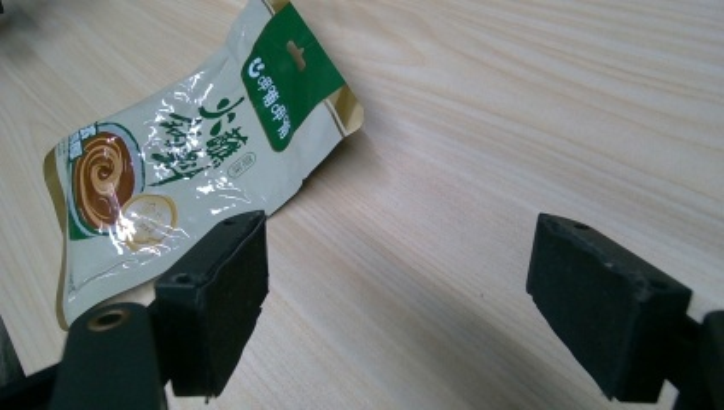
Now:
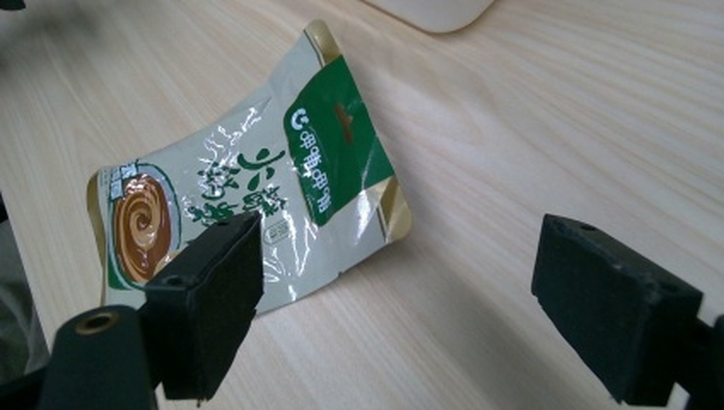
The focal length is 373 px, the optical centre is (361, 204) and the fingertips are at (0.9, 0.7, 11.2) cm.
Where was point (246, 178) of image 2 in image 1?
[208, 126]
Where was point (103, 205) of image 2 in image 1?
[61, 171]
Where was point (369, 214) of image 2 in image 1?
[325, 121]
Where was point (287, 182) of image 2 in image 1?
[247, 121]
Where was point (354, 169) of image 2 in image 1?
[308, 91]
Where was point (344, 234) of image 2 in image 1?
[303, 146]
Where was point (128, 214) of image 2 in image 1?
[89, 168]
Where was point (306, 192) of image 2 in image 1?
[266, 126]
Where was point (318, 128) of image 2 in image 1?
[274, 70]
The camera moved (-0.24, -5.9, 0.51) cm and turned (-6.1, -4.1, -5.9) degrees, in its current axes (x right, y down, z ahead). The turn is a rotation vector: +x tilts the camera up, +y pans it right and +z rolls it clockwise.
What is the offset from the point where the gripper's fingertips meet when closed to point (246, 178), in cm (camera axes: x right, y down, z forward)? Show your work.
In image 1: (208, 126)
Lens distortion: small
Corrected for the turn = (208, 126) rotated by (6.1, 4.1, 5.9) degrees = (245, 72)
Disparity in y = 72 - 178 = -106 px
Pixels from centre = 72 - 204 = -132 px
Depth = (focal length · move down - pixels from centre · move ahead) / disparity = (373 · (-5.9) - (-132) · 0.51) / (-106) = (-2200.7 - (-67.32)) / (-106) = -2133.38 / (-106) = 20.1 cm
Right of the camera = (x - centre x) · depth / focal length = (246 - 361) · 20.1 / 373 = -6.2 cm
Down from the camera = (y - centre y) · depth / focal length = (178 - 204) · 20.1 / 373 = -1.4 cm
Offset = (right, down, depth) - fingertips = (-6.2, -1.4, 20.1) - (0.9, 0.7, 11.2) = (-7.1, -2.1, 8.9) cm
If I closed now, would that point be between the fingertips? no
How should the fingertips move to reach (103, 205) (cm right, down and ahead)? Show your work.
In image 1: (61, 171)
Lens distortion: small
Corrected for the turn = (61, 171) rotated by (6.1, 4.1, 5.9) degrees = (104, 105)
Disparity in y = 105 - 205 = -100 px
Pixels from centre = 105 - 204 = -99 px
Depth = (focal length · move down - pixels from centre · move ahead) / disparity = (373 · (-5.9) - (-99) · 0.51) / (-100) = (-2200.7 - (-50.49)) / (-100) = -2150.21 / (-100) = 21.5 cm
Right of the camera ≈ -15.1 cm
Down from the camera ≈ 0.1 cm
Offset = (right, down, depth) - fingertips = (-15.1, 0.1, 21.5) - (0.9, 0.7, 11.2) = (-16.0, -0.6, 10.3) cm
If I closed now, would that point be between the fingertips? no
